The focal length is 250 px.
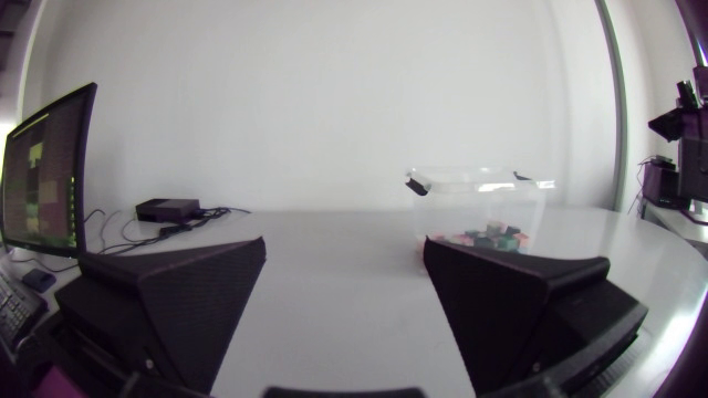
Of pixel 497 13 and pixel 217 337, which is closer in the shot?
pixel 217 337

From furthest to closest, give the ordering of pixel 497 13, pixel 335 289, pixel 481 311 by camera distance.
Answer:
pixel 497 13 > pixel 335 289 > pixel 481 311

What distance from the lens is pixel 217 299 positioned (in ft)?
0.230

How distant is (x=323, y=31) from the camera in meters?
0.711

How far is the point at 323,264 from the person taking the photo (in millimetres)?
477

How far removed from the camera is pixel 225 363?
0.216 meters

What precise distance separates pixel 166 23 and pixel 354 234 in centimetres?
109.4

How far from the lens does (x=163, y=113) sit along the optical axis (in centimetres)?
76.4

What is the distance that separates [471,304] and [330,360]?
24.6 cm

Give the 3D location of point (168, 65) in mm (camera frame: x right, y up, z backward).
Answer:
(-681, 447, -728)

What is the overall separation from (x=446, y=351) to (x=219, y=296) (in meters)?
0.289

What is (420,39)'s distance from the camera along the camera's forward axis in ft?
2.329

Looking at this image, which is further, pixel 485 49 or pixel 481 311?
pixel 485 49

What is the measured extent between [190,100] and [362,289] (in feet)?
2.744

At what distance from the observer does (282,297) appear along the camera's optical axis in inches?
14.38

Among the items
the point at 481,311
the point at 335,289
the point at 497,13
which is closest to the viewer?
the point at 481,311

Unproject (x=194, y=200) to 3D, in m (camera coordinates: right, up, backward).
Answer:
(-0.516, -0.070, -0.756)

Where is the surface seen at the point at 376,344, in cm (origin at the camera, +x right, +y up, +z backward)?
(4.2, -20.6, -26.5)

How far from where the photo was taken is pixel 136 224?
63.9 centimetres

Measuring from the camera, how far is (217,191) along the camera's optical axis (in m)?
0.816

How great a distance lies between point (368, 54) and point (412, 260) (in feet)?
2.025

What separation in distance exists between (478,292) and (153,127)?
1098mm

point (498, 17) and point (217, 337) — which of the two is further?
point (498, 17)
